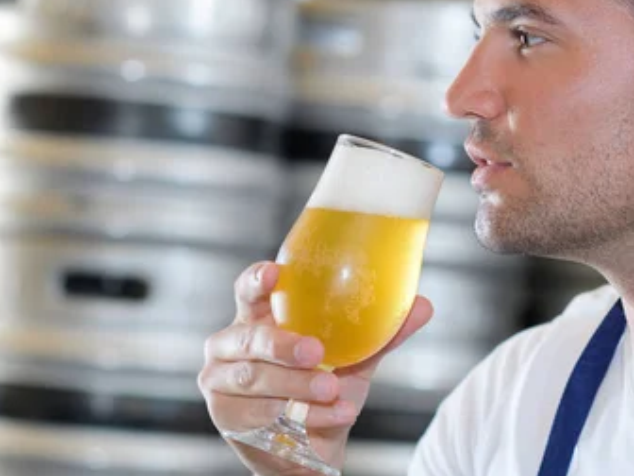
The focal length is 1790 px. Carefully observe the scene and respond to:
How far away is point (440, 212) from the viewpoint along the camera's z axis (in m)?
2.34

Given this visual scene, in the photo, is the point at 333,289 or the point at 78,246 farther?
the point at 78,246

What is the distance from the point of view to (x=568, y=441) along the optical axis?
1.64 meters

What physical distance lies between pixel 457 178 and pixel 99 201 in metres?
0.47

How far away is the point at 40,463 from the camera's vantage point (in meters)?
2.31

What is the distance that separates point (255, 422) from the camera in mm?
1456

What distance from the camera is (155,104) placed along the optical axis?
2256mm

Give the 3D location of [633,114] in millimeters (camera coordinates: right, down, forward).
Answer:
(281, -110, 1583)

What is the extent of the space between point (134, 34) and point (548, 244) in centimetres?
82

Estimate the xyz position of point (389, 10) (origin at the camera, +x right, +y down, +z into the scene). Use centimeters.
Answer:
(9, -30, 232)

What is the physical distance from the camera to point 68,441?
2.31 meters

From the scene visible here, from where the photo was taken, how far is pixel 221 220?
2288 mm

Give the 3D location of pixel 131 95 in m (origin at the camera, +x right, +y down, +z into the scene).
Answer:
(-0.23, -0.18, 2.25)

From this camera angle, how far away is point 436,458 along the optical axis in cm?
177

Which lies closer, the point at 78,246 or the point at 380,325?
the point at 380,325

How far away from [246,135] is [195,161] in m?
0.08

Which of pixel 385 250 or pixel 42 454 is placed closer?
pixel 385 250

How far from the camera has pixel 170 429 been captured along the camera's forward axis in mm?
2318

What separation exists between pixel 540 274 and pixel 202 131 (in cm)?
55

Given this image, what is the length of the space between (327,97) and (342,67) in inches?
1.8

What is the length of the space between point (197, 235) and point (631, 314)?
0.76 metres
